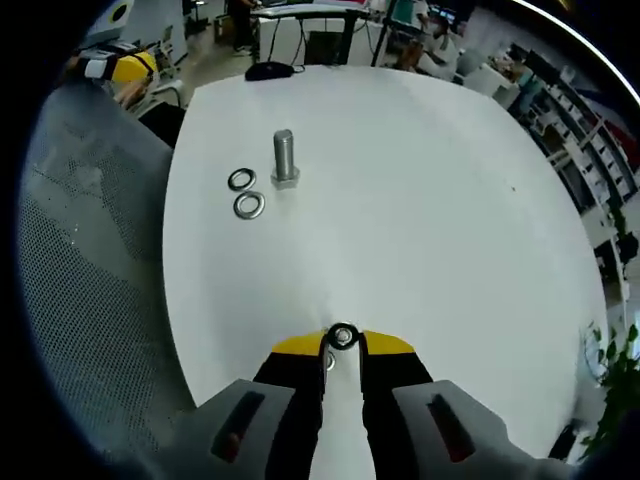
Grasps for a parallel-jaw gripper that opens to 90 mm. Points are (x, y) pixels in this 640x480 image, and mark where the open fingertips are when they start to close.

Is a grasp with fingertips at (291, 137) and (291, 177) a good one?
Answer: Yes

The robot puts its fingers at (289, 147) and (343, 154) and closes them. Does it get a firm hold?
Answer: No

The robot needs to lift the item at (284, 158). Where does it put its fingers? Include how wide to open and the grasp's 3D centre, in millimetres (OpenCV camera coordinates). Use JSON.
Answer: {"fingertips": [[263, 152], [306, 163]], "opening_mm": 51, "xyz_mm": [-53, -86, 206]}

